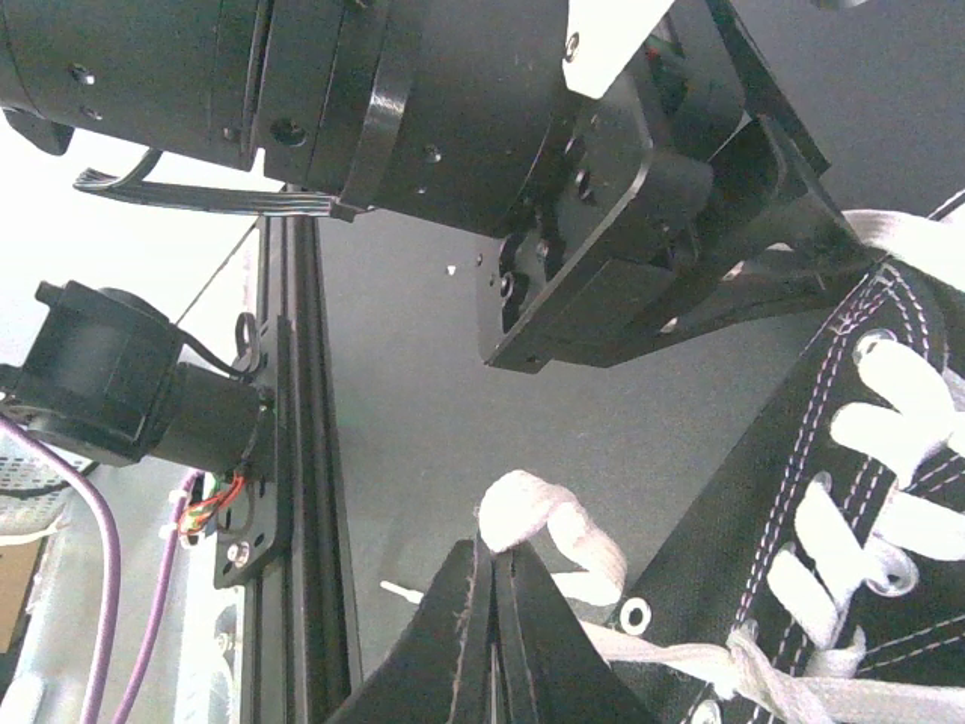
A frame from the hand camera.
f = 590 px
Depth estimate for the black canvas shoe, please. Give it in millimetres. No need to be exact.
108

